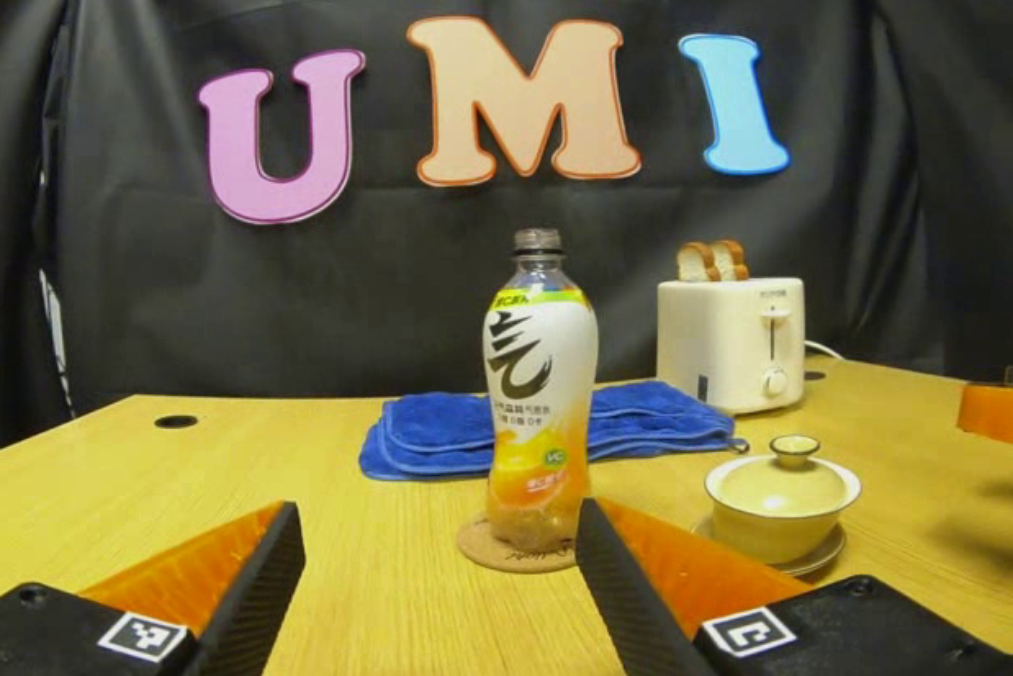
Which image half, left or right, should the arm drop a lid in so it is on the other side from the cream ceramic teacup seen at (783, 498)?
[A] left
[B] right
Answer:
A
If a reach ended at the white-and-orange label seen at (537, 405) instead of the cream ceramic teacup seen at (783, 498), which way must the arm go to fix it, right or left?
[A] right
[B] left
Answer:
A
